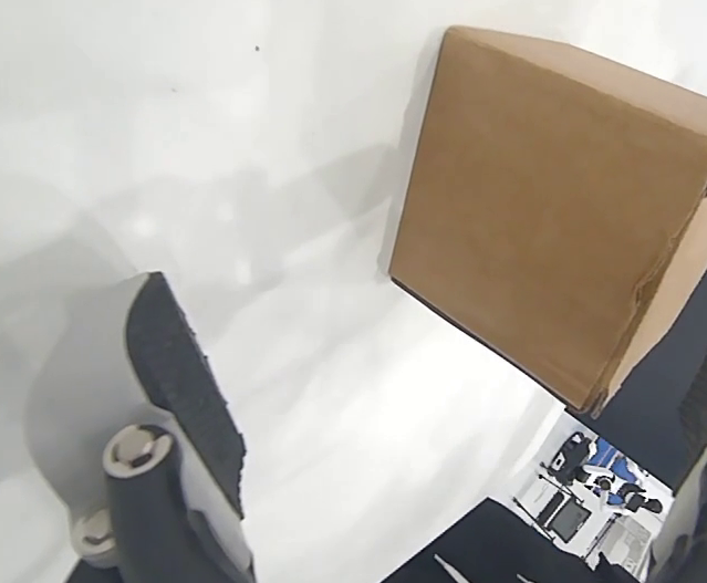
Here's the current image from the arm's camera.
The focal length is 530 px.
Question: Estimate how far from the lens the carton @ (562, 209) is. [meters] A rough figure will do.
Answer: Around 0.13 m.

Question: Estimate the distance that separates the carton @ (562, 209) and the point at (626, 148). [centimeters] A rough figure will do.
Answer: Just about 2 cm.

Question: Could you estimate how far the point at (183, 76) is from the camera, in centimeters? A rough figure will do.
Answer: It's roughly 11 cm from the lens.

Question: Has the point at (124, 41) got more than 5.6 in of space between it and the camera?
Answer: no

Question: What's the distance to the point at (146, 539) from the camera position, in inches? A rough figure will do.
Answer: I'd say 3 in.

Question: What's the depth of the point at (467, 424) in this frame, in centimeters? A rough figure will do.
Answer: Its depth is about 36 cm.

